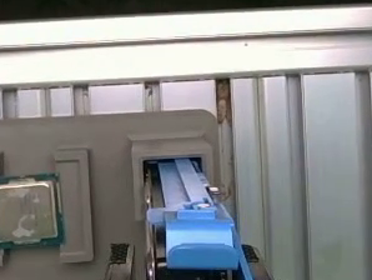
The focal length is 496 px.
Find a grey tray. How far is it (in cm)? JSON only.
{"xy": [94, 130], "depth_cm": 27.0}
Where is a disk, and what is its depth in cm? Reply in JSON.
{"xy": [201, 262], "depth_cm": 12.2}
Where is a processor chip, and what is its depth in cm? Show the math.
Location: (26, 210)
Opposite edges: (23, 176), (29, 247)
Size in the image = √((29 - 23)² + (247 - 176)²) = 71 px
True size ≈ 3.8 cm
Depth = focal length · true size / size in the image = 496 · 3.8 / 71 = 26.5 cm
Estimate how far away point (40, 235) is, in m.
0.258
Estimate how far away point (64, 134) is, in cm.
26.9
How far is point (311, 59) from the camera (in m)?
0.280
